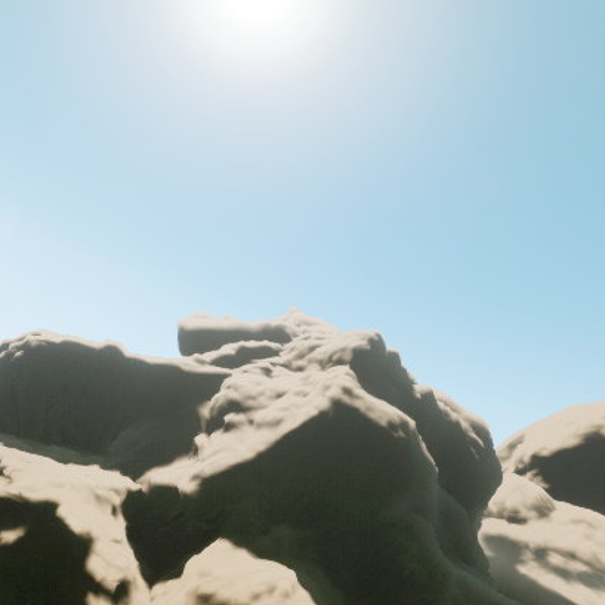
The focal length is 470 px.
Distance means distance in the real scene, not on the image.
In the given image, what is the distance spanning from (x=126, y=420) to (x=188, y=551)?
19.8m

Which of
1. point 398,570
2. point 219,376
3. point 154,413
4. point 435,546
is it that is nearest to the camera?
point 398,570

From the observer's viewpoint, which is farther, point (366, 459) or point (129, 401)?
point (129, 401)

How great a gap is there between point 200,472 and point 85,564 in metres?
12.1

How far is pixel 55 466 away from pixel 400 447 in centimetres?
2847

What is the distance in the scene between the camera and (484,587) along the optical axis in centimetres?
4335

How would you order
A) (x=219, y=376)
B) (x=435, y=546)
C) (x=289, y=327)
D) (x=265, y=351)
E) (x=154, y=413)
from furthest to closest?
(x=289, y=327), (x=265, y=351), (x=219, y=376), (x=154, y=413), (x=435, y=546)

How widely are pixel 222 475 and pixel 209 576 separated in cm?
951

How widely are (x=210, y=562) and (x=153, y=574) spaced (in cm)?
554

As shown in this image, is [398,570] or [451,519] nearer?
[398,570]

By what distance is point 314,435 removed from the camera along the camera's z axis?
40.3 metres

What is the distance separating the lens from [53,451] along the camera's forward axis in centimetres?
3874

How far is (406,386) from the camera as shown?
2464 inches

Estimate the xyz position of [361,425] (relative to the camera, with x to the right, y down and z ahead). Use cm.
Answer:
(526, 1150, 4215)

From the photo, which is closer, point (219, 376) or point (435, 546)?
point (435, 546)

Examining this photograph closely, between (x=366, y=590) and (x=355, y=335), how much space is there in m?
30.4

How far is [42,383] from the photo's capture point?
46902mm

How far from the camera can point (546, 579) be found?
72.8 meters

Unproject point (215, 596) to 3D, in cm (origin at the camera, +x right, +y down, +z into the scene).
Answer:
(-499, 1707, 2467)

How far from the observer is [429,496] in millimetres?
45745

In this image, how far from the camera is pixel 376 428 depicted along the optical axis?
4217 centimetres

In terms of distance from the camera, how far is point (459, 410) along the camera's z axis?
231 ft

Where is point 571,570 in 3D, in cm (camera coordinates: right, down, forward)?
(4196, 4251, 7237)
